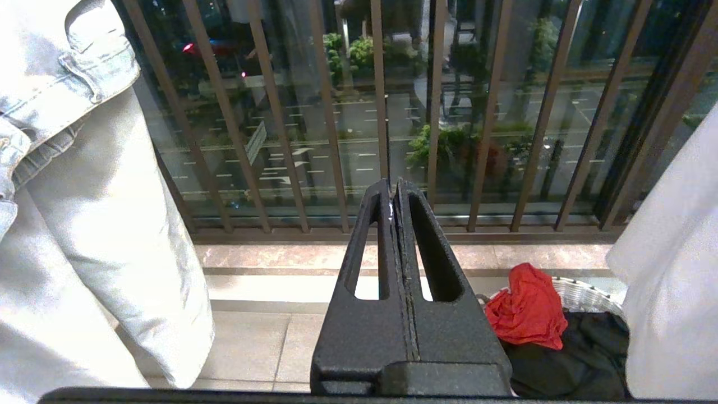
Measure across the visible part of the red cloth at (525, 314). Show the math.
Actual span ~ 17.9 cm
Endpoints: (522, 345), (532, 265)
Span in pixels = sqrt((532 - 522)**2 + (345 - 265)**2) = 81 px
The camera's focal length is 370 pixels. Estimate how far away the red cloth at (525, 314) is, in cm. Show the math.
Depth = focal length * actual span / span in pixels = 370 * 17.9 / 81 = 81.8 cm
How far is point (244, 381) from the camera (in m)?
1.031
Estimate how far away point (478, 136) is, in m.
0.911
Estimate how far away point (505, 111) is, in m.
0.871
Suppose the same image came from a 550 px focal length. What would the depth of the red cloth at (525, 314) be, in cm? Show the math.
Depth = focal length * actual span / span in pixels = 550 * 17.9 / 81 = 121.5 cm
